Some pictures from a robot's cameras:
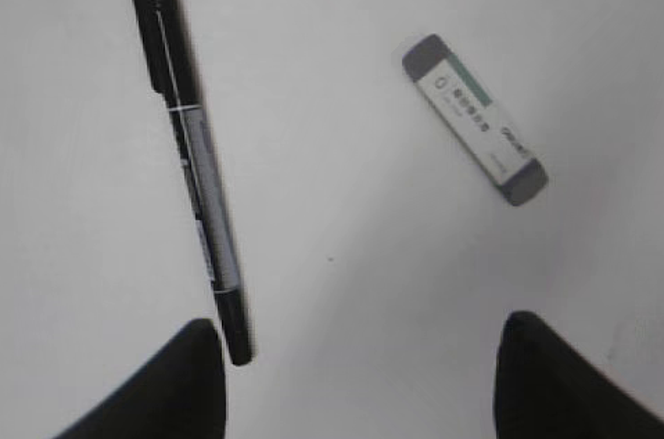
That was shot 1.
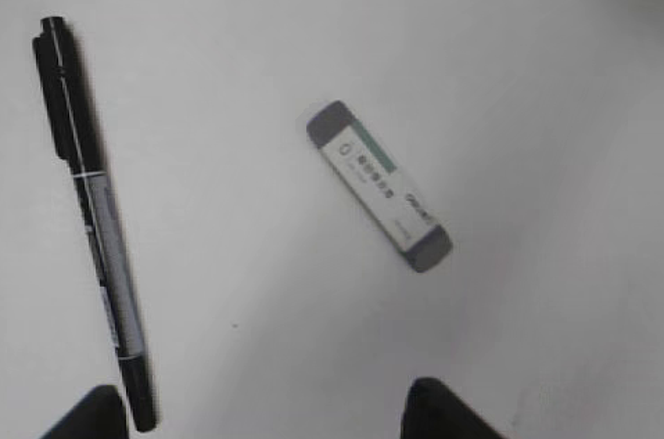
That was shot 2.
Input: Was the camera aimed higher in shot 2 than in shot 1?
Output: yes
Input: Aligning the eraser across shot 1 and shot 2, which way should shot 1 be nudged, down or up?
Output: down
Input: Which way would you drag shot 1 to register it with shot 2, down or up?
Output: down
